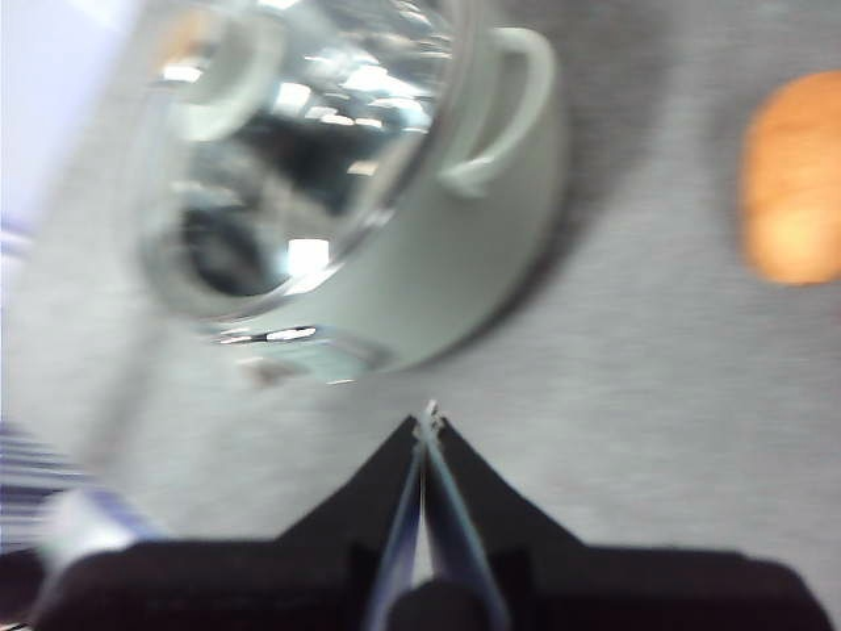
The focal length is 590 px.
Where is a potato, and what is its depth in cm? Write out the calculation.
Pixel: (793, 178)
Edges: (788, 83), (788, 284)
Span in pixels = 284 - 83 = 201 px
Physical span ~ 8.9 cm
Depth = focal length * physical span / span in pixels = 590 * 8.9 / 201 = 26.1 cm
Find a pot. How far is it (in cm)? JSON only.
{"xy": [447, 250], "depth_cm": 28.9}
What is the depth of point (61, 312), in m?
0.711
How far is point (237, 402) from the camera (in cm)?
48.4
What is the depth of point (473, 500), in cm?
9.1
